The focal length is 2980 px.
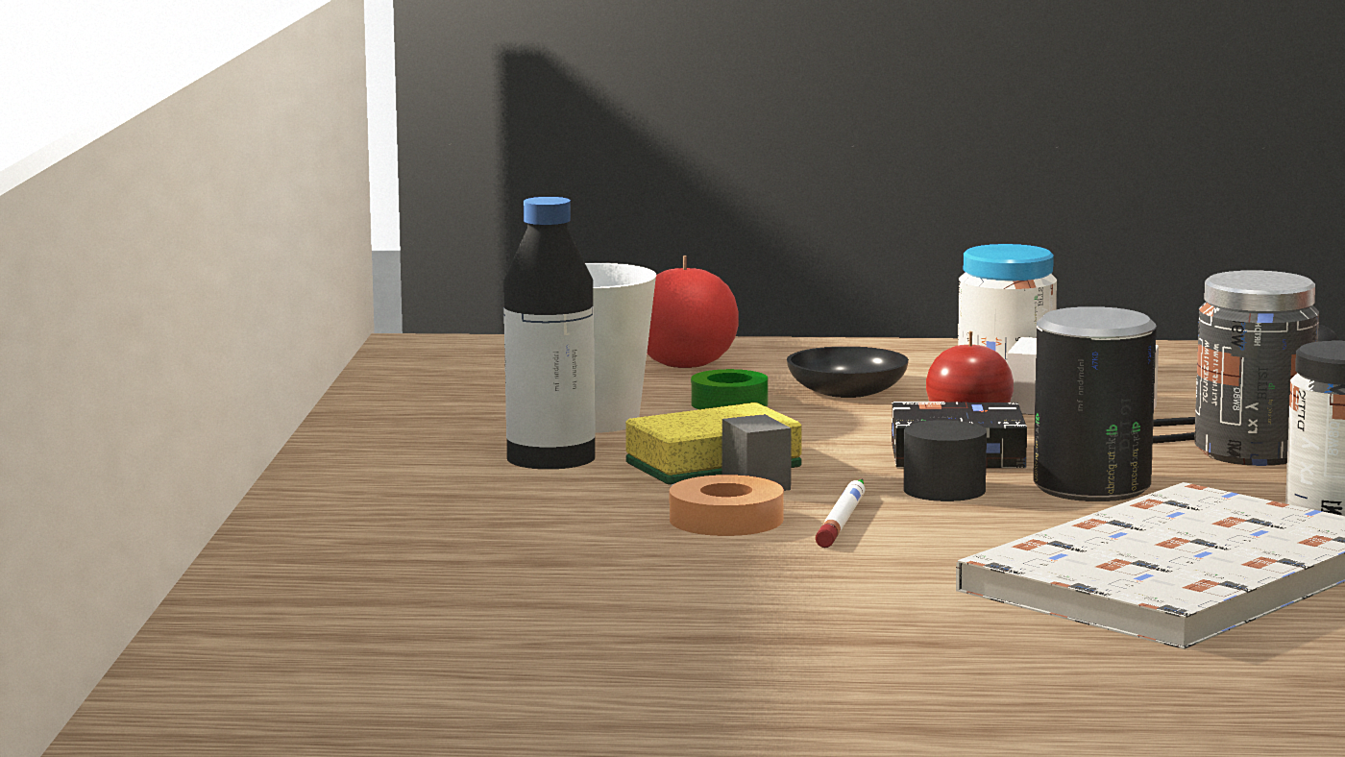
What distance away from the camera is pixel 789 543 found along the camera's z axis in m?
1.773

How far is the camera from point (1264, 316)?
1912mm

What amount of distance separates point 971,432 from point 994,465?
0.072m

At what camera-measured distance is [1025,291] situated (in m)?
2.110

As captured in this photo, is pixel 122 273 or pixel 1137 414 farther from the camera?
pixel 1137 414

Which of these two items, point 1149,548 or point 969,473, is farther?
point 969,473

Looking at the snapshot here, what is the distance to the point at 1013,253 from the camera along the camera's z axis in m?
2.133

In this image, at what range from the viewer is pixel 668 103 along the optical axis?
2.555 meters

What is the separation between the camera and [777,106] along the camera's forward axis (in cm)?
254.9

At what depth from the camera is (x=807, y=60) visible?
8.326 feet

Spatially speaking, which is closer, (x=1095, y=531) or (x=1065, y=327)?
(x=1095, y=531)

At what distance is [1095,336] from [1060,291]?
745 millimetres

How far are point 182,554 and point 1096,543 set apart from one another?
525 mm

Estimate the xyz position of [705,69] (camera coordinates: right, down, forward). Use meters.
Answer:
(0.028, -0.264, 2.546)

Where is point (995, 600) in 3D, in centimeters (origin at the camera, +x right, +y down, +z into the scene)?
(18.0, 12.4, 166.0)

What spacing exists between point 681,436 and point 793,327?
702 millimetres

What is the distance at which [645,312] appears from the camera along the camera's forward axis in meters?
2.025
